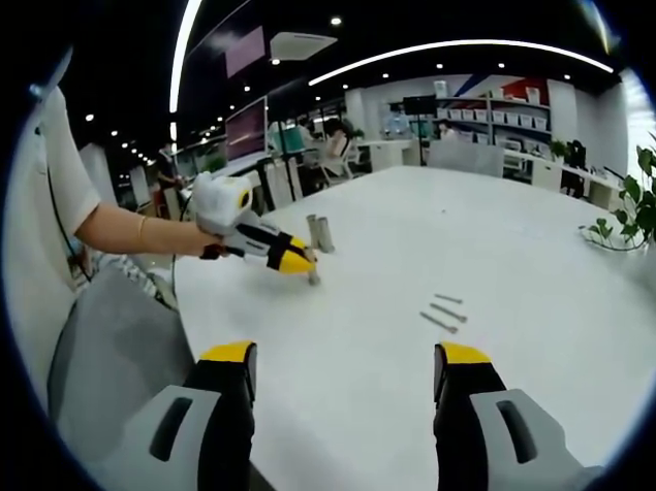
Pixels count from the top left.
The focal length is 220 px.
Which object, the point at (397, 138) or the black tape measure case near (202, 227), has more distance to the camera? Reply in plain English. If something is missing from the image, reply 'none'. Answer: none
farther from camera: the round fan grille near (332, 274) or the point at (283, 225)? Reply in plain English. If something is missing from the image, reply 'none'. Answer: none
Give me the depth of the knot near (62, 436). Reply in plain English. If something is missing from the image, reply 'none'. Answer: none
